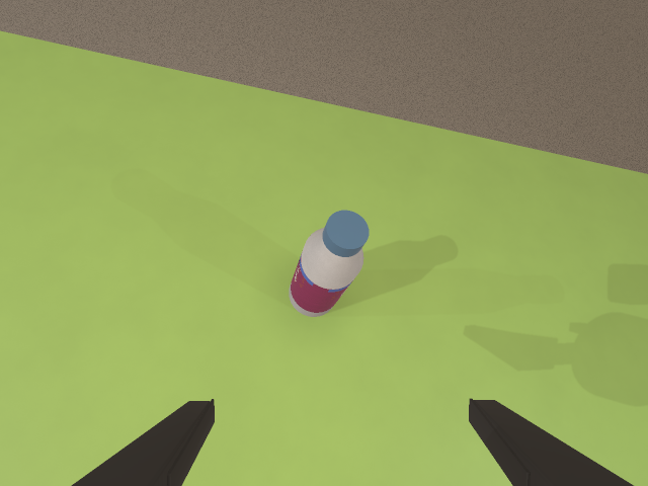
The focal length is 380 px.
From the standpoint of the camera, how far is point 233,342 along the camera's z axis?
1.106 feet

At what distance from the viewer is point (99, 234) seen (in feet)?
1.167

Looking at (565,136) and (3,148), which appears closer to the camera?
(3,148)

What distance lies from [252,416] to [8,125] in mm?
382

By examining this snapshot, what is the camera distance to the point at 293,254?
1.270 feet

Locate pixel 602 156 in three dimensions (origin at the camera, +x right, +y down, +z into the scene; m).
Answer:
(1.171, -0.363, 1.580)

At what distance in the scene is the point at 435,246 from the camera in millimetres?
428

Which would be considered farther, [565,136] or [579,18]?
[579,18]

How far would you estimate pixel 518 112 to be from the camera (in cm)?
159.4

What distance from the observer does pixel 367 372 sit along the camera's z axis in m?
0.350

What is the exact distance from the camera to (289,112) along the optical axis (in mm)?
472

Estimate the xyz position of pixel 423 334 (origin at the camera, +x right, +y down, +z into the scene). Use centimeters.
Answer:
(10.0, 9.2, 37.8)

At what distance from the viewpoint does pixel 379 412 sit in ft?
1.103

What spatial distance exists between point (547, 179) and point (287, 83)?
1.104m

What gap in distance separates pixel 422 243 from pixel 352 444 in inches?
8.64

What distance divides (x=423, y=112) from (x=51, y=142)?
4.393 feet

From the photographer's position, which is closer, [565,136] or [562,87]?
[565,136]
